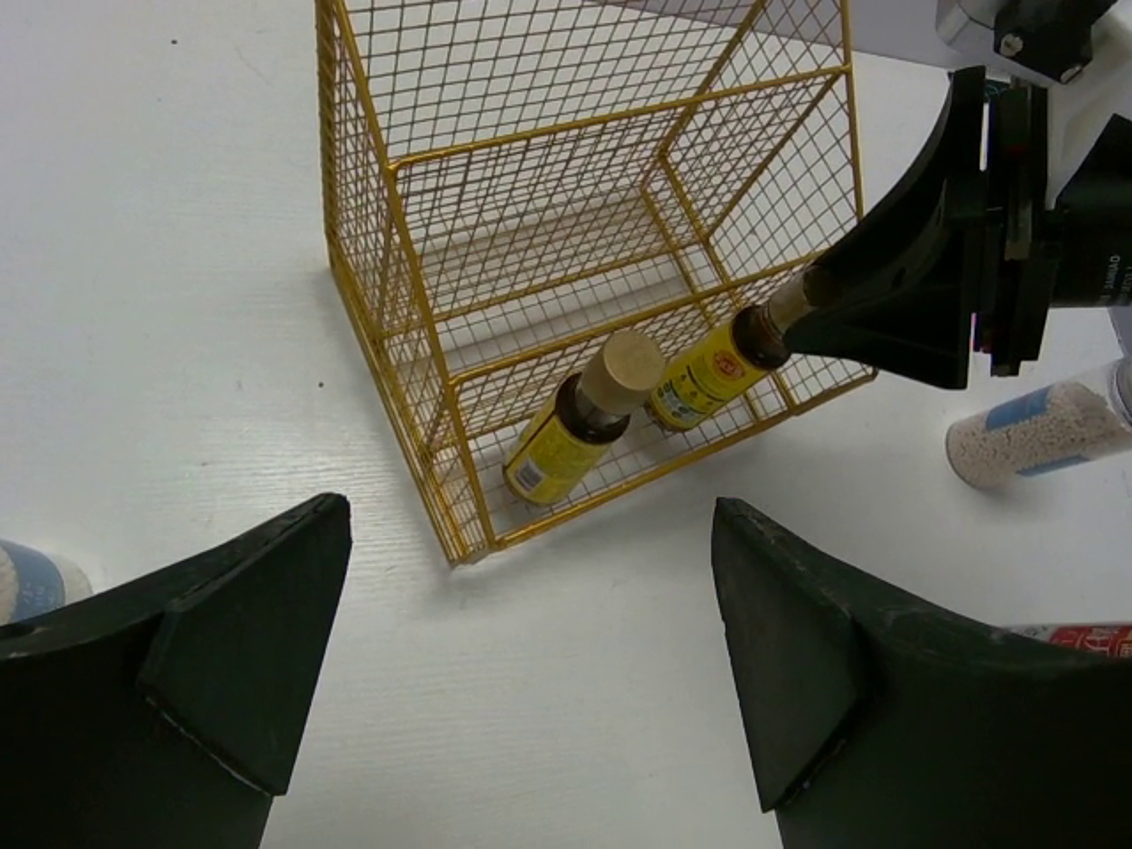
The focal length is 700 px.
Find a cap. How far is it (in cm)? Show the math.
Position in the image: (623, 372)
Edge pixels: (593, 402), (653, 342)
Apparent size = sqrt((653 - 593)^2 + (402 - 342)^2) = 85 px
Real size: about 3.5 cm
Depth = focal length * real size / apparent size = 700 * 3.5 / 85 = 28.8 cm
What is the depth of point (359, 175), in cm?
32.4
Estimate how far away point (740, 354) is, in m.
0.357
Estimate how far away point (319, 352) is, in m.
0.441
